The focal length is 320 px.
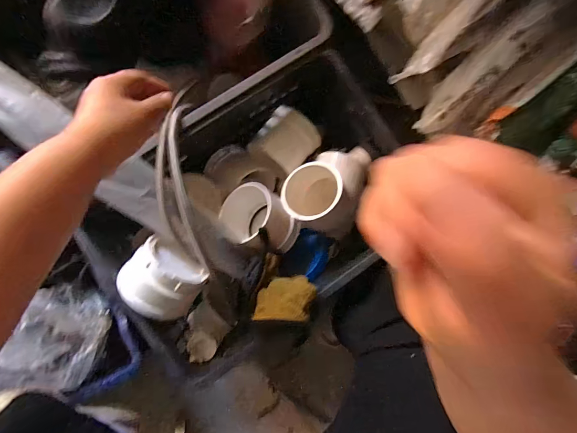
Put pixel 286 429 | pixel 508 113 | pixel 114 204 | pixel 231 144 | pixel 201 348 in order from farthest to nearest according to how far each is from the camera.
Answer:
1. pixel 286 429
2. pixel 231 144
3. pixel 201 348
4. pixel 114 204
5. pixel 508 113

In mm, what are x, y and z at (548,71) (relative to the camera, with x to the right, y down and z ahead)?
(275, -154, 340)

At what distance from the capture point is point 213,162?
2.056ft

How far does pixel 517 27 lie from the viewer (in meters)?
0.339

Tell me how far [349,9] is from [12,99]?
465mm

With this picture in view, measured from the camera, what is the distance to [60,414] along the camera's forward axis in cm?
42.5

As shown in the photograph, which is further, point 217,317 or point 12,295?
point 217,317

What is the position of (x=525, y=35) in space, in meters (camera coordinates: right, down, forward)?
(0.245, -0.187, 0.332)

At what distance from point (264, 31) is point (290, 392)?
29.85 inches

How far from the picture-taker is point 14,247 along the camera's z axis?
0.709ft

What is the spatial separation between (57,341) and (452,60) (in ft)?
2.391

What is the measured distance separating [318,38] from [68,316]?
60.8cm

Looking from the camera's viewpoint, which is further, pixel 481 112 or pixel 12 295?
pixel 481 112

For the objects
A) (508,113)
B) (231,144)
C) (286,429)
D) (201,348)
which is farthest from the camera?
(286,429)

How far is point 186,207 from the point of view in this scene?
453mm

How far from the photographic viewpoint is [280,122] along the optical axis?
57.0 cm

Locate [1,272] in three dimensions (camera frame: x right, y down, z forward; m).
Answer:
(-0.186, 0.036, 0.208)

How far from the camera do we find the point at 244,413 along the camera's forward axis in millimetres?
721

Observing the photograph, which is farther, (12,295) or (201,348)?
(201,348)

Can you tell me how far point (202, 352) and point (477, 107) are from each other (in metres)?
0.526

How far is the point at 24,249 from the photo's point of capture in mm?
222

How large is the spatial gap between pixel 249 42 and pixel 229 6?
0.063 m

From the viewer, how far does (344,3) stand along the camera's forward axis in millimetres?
396
